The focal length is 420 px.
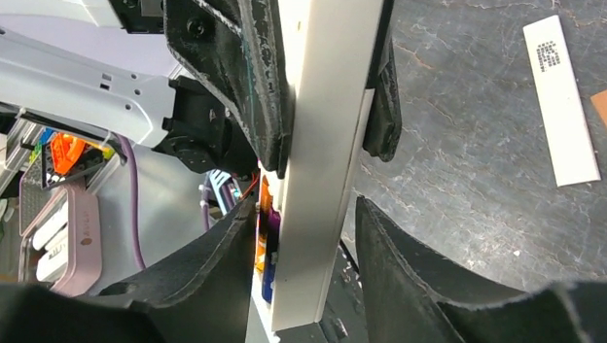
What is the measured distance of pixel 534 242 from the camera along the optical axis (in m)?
0.32

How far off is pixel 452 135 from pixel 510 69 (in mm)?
77

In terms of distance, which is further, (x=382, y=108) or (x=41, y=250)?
(x=41, y=250)

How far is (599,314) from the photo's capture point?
0.104 ft

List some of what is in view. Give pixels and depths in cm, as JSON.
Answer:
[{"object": "white strip", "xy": [563, 100], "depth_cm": 33.3}]

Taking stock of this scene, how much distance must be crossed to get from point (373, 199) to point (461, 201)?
3.55 inches

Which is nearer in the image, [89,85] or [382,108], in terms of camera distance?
[382,108]

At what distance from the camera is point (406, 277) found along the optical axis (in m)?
0.08

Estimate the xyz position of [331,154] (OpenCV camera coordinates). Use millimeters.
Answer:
(7, -4, 110)

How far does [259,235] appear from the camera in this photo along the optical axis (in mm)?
142

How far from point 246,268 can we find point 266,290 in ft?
0.10

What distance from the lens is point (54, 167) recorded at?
2.697 ft

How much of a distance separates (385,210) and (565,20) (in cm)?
23.1

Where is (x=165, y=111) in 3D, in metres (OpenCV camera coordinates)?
(-0.138, -0.061, 0.421)

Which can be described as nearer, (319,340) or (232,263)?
(232,263)

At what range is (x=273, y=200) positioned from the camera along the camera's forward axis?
124 millimetres

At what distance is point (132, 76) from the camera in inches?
16.34

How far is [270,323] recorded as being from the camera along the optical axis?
0.513 feet
